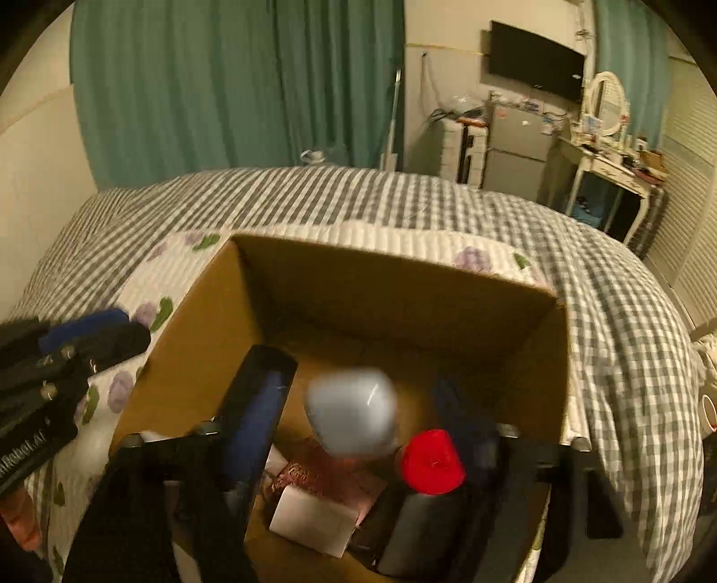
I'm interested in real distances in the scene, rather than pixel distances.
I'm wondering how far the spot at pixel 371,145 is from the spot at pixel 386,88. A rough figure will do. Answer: 0.5 m
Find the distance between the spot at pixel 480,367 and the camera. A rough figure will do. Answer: 0.2 m
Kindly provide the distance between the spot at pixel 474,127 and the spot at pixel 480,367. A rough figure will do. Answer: 1.6 m
